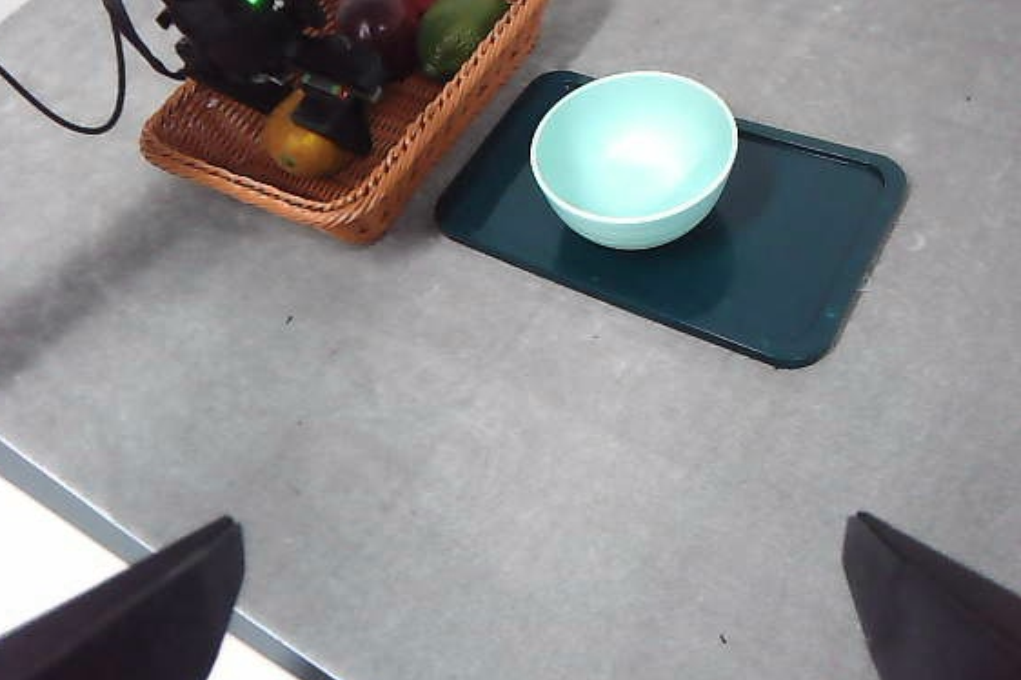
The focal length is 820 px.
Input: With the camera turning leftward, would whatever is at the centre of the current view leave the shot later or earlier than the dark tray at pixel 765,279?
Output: later
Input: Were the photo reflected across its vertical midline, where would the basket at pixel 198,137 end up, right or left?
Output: right
